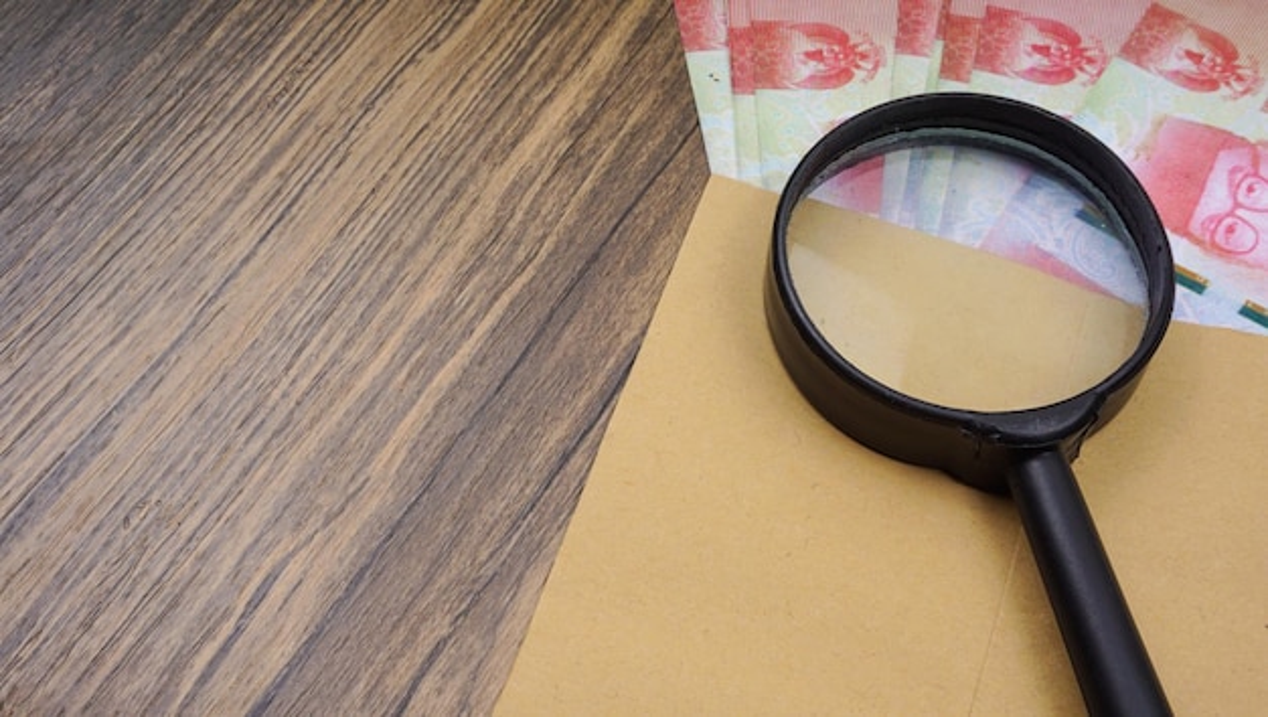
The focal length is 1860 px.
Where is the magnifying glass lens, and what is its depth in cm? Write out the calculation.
Pixel: (969, 272)
Opposite edges: (790, 223), (1143, 321)
Size in pixels = sqrt((1143 - 790)^2 + (321 - 223)^2) = 366 px
Actual size ≈ 5.9 cm
Depth = focal length * actual size / size in pixels = 1860 * 5.9 / 366 = 30.0 cm
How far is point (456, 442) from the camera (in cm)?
30.1
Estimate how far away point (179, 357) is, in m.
0.309
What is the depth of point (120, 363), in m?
0.309
